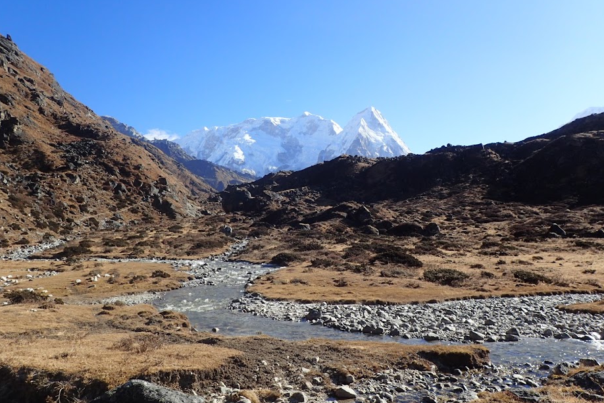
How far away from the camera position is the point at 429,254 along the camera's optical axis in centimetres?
5582

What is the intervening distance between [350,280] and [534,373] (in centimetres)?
2329

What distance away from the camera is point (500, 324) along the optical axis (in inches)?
848

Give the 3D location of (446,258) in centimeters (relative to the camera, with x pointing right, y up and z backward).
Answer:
(2061, -820, -5194)

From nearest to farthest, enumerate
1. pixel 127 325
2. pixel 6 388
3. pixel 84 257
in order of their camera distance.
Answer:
pixel 6 388, pixel 127 325, pixel 84 257

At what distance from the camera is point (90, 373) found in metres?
10.8

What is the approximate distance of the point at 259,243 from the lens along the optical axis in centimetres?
6949

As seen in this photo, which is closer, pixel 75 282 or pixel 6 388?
pixel 6 388

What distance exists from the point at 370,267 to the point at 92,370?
1409 inches

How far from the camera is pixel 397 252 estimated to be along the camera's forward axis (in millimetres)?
49179

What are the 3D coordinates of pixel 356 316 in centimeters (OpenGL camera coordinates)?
(355, -747, -2341)

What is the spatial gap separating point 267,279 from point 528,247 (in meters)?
44.8

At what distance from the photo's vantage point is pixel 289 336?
19896mm

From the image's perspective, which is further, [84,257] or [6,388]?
[84,257]

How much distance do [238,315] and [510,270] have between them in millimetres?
31542

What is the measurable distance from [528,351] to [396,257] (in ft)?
100

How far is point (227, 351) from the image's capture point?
1457 centimetres

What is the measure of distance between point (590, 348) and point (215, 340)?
17.9 metres

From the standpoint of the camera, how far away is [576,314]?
2383 centimetres

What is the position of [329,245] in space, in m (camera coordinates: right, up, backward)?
(5.01, -8.16, -66.60)

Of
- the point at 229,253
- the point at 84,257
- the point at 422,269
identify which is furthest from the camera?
the point at 229,253

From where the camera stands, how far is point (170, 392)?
29.8 ft

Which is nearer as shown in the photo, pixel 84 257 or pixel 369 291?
pixel 369 291
